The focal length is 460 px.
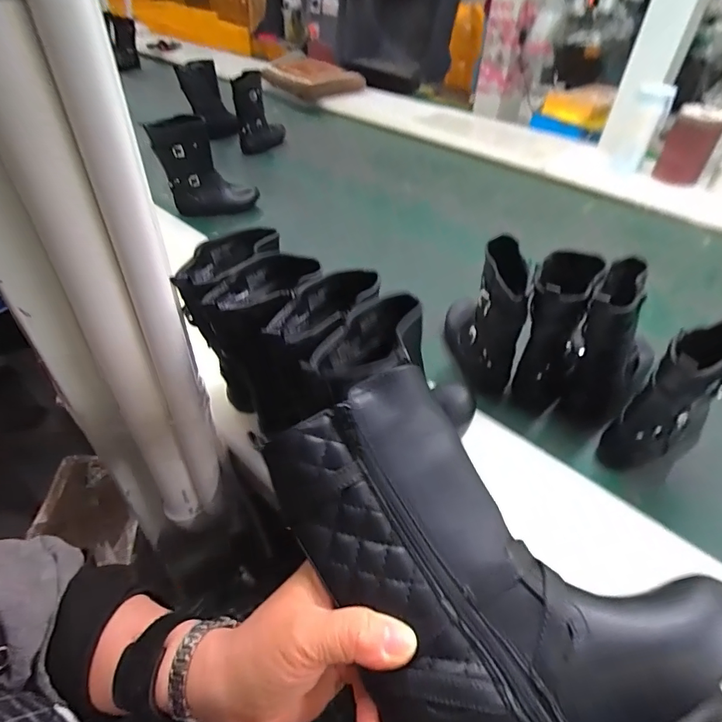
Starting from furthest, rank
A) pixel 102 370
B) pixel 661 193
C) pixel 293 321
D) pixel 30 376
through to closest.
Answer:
pixel 30 376 → pixel 661 193 → pixel 102 370 → pixel 293 321

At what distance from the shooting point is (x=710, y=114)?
1031mm

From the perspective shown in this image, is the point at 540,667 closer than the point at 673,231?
Yes

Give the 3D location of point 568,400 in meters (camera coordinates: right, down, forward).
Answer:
(0.283, 0.054, 0.621)

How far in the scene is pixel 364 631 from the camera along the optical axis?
21.8 centimetres

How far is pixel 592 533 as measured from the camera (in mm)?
471

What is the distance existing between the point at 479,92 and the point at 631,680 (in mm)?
1831

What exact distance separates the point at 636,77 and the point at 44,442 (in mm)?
2233

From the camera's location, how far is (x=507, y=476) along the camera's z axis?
0.517 metres

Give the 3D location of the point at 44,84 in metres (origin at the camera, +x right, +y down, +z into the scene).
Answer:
(-0.194, -0.169, 0.279)

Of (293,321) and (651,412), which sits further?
(651,412)

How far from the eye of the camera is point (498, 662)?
210mm

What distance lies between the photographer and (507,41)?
1442 millimetres

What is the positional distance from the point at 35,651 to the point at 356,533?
21.1cm

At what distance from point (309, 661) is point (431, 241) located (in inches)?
45.98

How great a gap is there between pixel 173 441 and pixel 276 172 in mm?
1101

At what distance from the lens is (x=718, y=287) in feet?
2.826

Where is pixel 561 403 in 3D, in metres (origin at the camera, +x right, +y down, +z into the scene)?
(0.276, 0.058, 0.627)

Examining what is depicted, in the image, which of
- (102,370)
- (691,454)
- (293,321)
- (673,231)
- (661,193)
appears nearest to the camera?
(293,321)

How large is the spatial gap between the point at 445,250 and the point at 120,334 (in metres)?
1.012

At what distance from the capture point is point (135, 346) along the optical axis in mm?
429

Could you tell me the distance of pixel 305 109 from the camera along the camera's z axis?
5.729 ft
